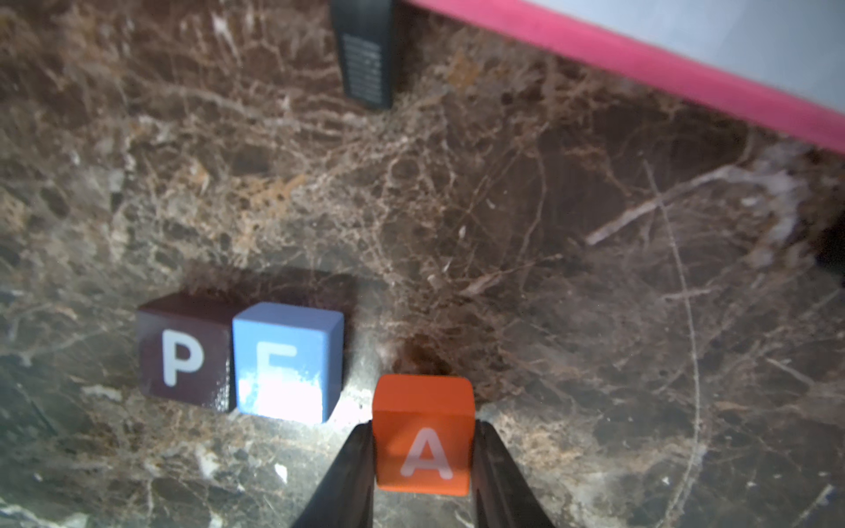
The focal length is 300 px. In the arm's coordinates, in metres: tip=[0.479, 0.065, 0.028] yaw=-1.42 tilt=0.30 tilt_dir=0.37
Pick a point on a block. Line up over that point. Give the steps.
Block: pixel (422, 438)
Spot straight below the gripper: (420, 439)
Error right in the picture ≈ 0.001 m
Error up in the picture ≈ 0.008 m
Picture right, in the arm's axes = (cos(yaw), sin(yaw)) = (cos(-1.42), sin(-1.42)) = (0.150, -0.989)
Picture up, in the arm's axes = (-sin(yaw), cos(yaw)) = (0.989, 0.150)
Move = error right * picture right + error up * picture up = 0.001 * (0.150, -0.989) + 0.008 * (0.989, 0.150) = (0.008, 0.000) m
New position = tip + move = (0.479, 0.065) + (0.008, 0.000) = (0.487, 0.065) m
Distance to move = sqrt(0.008^2 + 0.000^2) = 0.008 m
Lined up already (within 0.02 m)? 0.008 < 0.02, so yes
